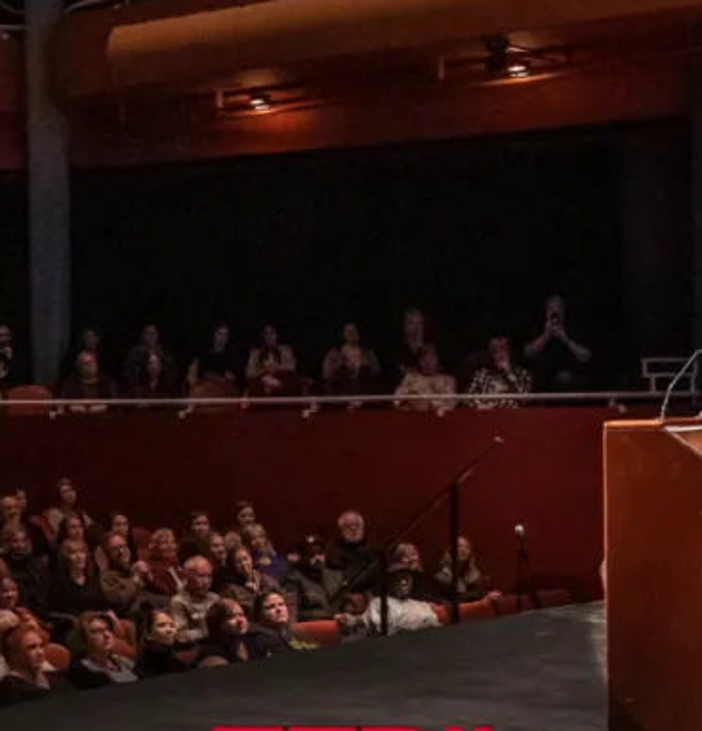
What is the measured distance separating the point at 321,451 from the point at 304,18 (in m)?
3.04

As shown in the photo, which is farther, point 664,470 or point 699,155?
point 699,155

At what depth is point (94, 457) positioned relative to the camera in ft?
41.9

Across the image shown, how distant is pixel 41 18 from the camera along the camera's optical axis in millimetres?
15462

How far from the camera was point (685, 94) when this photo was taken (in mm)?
13415

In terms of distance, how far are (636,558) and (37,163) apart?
11.7 meters

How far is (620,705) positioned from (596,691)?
3.30 ft

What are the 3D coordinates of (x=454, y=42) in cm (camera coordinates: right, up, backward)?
(66, 206, -1280)

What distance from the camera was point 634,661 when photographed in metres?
4.65

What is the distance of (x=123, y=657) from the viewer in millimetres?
7347

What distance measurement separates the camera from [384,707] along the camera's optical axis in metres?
5.47

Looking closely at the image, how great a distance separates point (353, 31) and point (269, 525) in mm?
3286

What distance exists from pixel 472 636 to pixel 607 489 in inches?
92.9

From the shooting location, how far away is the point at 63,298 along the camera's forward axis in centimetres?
1566

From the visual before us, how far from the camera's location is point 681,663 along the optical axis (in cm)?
459

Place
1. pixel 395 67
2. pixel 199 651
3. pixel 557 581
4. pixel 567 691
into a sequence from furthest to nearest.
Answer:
pixel 395 67 → pixel 557 581 → pixel 199 651 → pixel 567 691

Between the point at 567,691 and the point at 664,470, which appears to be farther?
the point at 567,691

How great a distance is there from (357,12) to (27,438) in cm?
350

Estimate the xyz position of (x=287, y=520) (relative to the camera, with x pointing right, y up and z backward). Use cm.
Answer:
(-40, -96, -1236)

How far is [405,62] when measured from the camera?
44.7 ft

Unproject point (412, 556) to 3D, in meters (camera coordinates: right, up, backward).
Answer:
(0.31, -0.96, -10.03)

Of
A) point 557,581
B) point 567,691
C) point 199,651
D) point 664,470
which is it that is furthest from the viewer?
point 557,581
